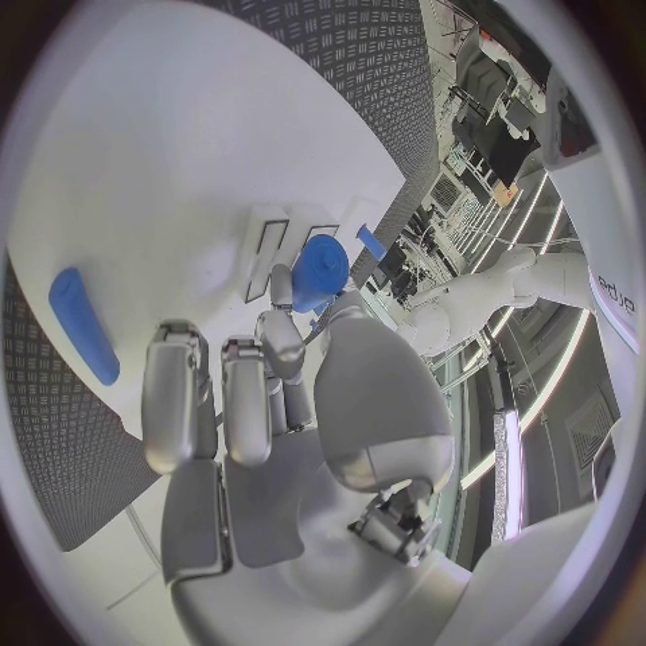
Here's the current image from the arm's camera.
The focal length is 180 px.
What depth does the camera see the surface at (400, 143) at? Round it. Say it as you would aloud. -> sixteen centimetres
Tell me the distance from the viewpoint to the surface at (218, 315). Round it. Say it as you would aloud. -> thirteen centimetres
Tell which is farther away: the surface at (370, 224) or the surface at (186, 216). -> the surface at (370, 224)
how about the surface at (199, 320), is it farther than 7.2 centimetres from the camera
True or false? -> true
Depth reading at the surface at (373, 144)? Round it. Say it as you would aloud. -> thirteen centimetres
